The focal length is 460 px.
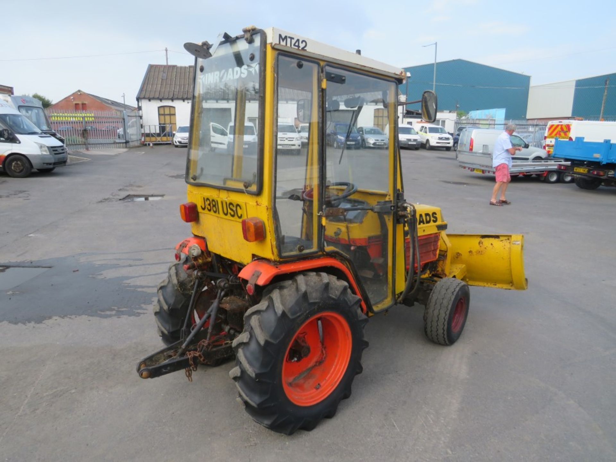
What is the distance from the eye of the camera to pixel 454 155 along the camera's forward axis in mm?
27141

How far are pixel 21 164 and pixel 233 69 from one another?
14.4m

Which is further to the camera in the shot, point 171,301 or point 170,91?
point 170,91

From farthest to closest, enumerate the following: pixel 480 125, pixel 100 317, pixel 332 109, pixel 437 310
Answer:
pixel 480 125
pixel 100 317
pixel 437 310
pixel 332 109

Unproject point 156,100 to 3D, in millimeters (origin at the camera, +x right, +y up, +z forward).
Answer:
(-11254, 9702, 33875)

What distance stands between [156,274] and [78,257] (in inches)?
58.1

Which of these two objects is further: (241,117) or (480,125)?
(480,125)

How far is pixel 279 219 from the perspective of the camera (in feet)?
9.23

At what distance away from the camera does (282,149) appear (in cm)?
283

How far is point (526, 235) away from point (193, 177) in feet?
22.2

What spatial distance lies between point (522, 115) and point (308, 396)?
183 feet

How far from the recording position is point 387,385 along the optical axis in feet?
11.4

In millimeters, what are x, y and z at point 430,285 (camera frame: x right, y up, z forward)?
(1139, -505, 4250)

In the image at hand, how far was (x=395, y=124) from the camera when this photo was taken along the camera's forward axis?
3.51 meters

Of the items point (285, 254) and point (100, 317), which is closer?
point (285, 254)

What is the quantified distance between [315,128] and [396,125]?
34.7 inches

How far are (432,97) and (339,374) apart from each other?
2102 millimetres

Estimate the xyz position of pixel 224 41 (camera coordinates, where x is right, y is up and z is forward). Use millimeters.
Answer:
(-550, 1254, 3010)

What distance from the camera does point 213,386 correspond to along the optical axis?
3.38m

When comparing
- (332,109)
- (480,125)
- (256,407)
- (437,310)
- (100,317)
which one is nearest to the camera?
(256,407)

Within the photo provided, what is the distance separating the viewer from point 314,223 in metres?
3.00

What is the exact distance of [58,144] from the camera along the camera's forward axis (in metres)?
15.5

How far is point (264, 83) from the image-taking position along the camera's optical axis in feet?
8.72
